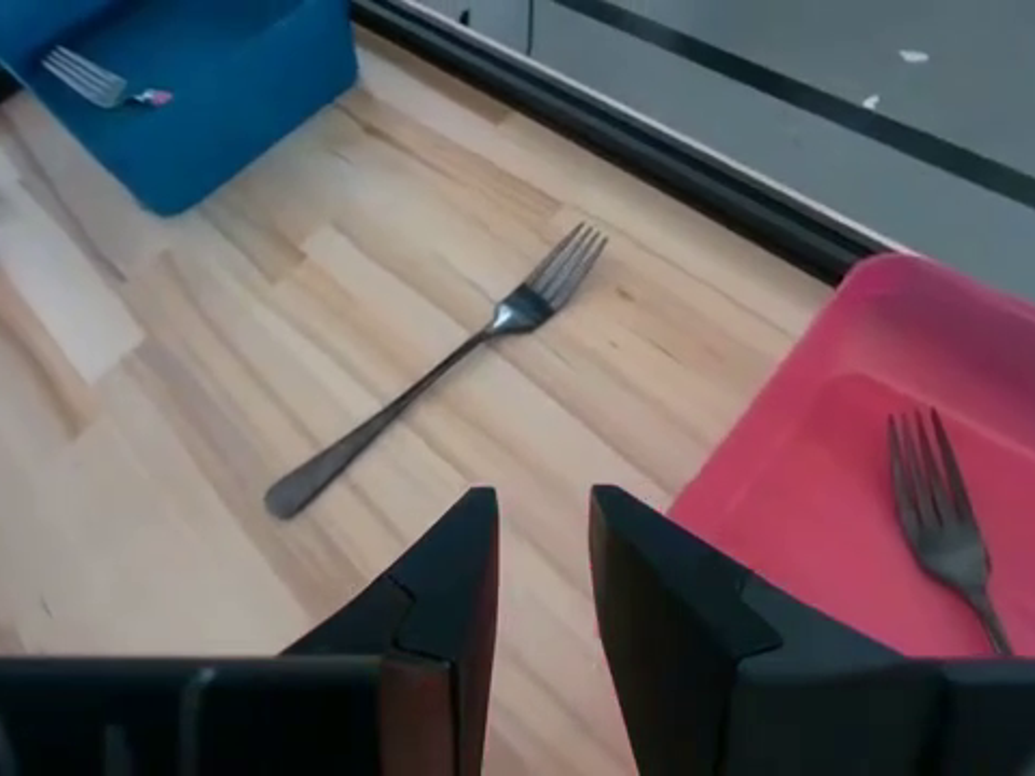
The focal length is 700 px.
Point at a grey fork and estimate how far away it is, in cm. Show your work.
Location: (936, 518)
Edges: (909, 548), (978, 524)
Size in the image = sqrt((978 - 909)^2 + (548 - 524)^2) = 73 px
Real size ≈ 2.7 cm
Distance from the camera = focal length * real size / size in the image = 700 * 2.7 / 73 = 25.9 cm
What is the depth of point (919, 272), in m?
0.255
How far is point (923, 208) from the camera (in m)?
1.299
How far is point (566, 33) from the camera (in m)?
1.751
